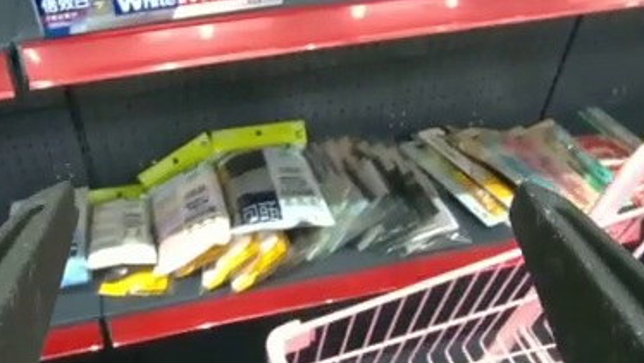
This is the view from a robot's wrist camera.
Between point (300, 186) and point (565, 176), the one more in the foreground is point (300, 186).
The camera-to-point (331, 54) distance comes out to 38.1 inches.
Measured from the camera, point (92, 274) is 32.2 inches away.
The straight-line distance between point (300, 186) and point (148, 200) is 10.7 inches.
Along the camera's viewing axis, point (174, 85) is 36.1 inches out.
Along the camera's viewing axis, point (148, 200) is 36.9 inches out.
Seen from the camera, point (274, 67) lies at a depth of 37.4 inches.
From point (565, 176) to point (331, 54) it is 17.6 inches.
